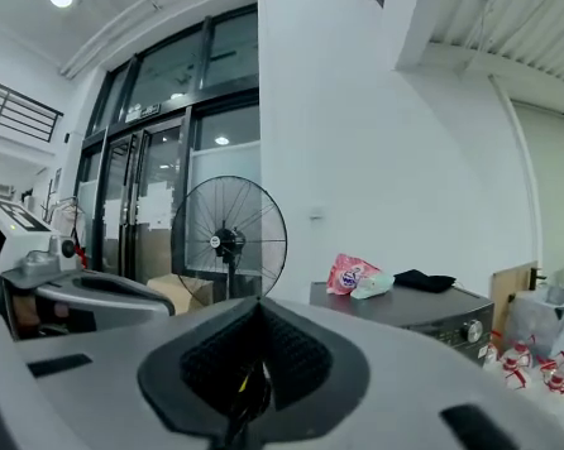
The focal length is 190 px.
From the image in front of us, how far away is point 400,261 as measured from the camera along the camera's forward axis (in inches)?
47.80

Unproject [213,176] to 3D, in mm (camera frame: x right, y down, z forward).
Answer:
(-699, -493, 1809)

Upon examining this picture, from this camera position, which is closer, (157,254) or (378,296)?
(378,296)

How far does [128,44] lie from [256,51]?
275.3cm

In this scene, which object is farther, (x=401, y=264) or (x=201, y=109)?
(x=201, y=109)

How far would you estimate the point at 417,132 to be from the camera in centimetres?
121.3

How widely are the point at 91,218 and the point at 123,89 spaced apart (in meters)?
2.31

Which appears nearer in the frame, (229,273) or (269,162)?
(229,273)

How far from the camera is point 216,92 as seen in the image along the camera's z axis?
5.754 feet

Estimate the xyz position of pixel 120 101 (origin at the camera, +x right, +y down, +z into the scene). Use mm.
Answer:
(-2706, -2063, 2138)

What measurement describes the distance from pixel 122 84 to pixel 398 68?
167.00 inches

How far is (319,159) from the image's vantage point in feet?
4.34

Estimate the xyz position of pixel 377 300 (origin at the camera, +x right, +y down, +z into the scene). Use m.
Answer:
(0.356, 0.281, 0.668)

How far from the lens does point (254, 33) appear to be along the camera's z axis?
6.274ft

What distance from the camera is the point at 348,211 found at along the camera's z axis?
50.40 inches

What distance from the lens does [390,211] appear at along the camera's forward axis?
1235 mm

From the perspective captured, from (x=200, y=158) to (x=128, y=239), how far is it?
1.32m

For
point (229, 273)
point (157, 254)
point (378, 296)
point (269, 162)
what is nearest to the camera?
point (378, 296)

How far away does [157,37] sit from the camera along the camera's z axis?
2.03m

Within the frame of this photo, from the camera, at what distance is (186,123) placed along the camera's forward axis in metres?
1.82

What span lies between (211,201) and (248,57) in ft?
6.92

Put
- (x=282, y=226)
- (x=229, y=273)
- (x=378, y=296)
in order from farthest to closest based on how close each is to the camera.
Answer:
1. (x=229, y=273)
2. (x=282, y=226)
3. (x=378, y=296)

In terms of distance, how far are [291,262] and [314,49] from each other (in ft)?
6.23
